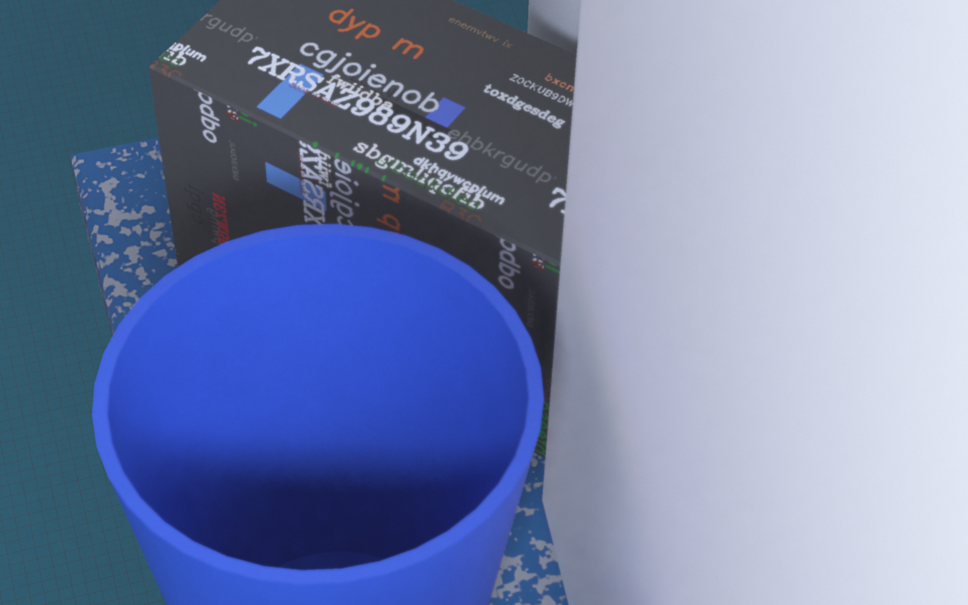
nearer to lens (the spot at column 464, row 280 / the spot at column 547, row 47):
spot at column 464, row 280
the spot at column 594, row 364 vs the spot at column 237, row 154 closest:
spot at column 594, row 364
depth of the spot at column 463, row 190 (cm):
48.8
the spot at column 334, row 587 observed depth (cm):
38.4
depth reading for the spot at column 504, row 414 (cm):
43.5
